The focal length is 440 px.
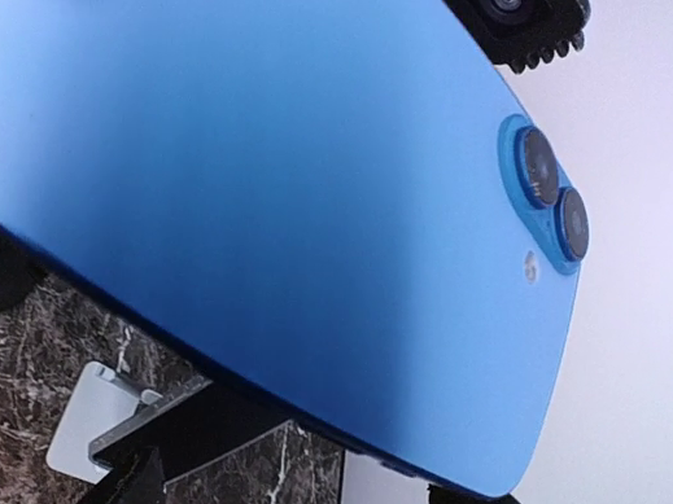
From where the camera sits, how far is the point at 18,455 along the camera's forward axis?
11.15 inches

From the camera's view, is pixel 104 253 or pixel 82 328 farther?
pixel 82 328

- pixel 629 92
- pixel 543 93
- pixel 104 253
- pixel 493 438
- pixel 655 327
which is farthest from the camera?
pixel 543 93

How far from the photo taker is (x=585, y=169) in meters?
0.54

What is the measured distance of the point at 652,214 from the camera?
47.8 cm

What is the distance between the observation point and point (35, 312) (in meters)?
0.32

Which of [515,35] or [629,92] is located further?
[629,92]

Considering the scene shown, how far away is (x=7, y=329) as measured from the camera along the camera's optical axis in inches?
11.53

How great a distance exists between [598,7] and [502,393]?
738 mm

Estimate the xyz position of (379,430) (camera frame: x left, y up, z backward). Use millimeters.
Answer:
(-5, -21, -49)

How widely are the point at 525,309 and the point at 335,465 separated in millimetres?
642

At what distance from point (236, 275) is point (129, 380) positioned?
36.7 centimetres

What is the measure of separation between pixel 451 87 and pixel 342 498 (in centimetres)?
73.1

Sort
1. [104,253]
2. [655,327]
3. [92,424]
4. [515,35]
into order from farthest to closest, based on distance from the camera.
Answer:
[655,327]
[92,424]
[515,35]
[104,253]

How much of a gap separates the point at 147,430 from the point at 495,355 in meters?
0.24

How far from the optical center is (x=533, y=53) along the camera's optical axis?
0.11m

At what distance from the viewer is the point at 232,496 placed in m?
0.47

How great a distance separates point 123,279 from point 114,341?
1.312 ft

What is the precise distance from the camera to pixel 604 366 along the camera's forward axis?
1.592 feet

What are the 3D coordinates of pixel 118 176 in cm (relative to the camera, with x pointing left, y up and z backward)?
(1.8, 0.6, -3.3)

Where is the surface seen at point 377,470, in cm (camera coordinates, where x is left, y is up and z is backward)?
(-7.0, -33.9, -63.3)

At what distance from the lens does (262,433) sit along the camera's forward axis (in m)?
0.28

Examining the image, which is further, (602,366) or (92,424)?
(602,366)
